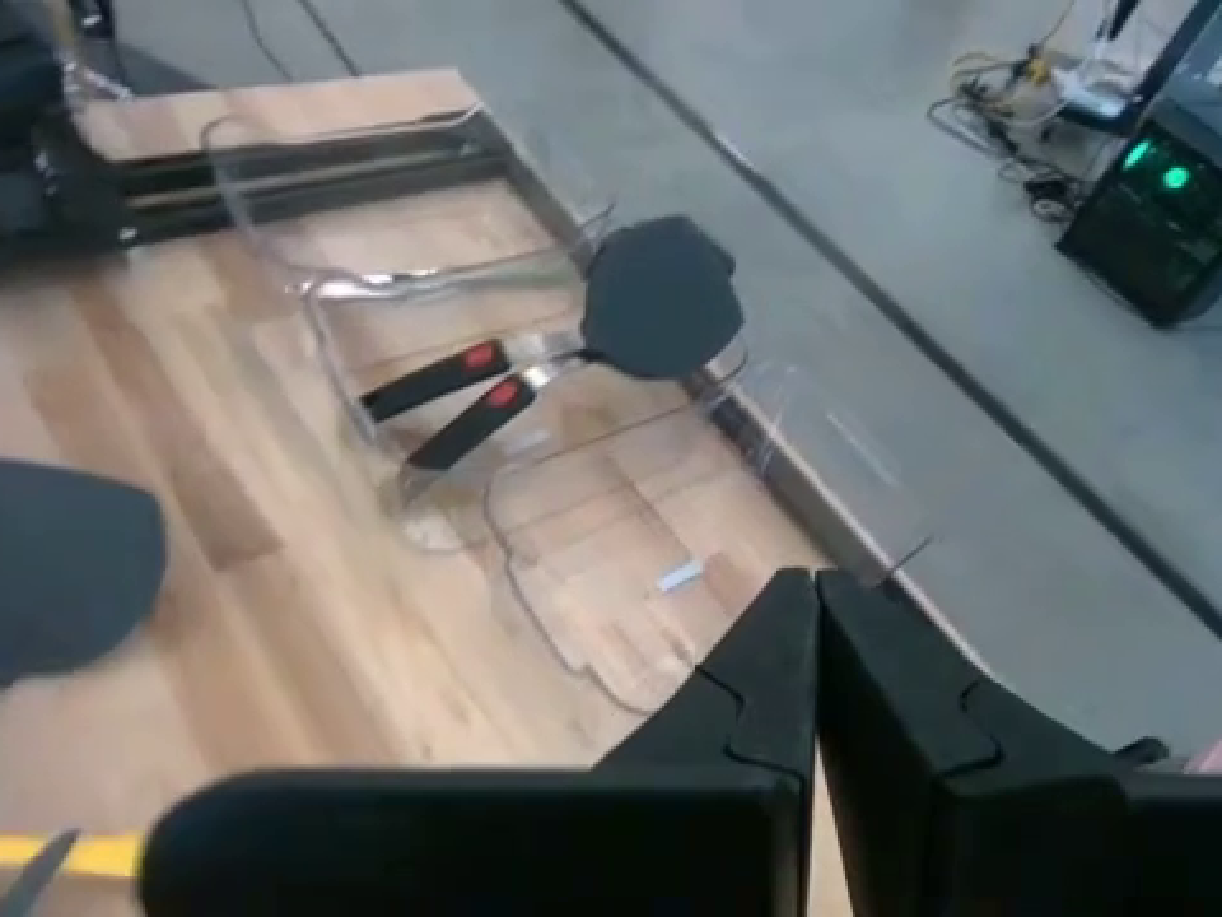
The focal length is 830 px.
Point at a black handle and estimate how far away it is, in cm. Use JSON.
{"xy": [467, 368], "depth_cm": 56.4}
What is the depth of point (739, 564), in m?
0.603
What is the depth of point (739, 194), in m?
2.496
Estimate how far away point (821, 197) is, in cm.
261.8
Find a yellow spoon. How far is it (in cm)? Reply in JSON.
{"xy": [105, 857], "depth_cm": 37.8}
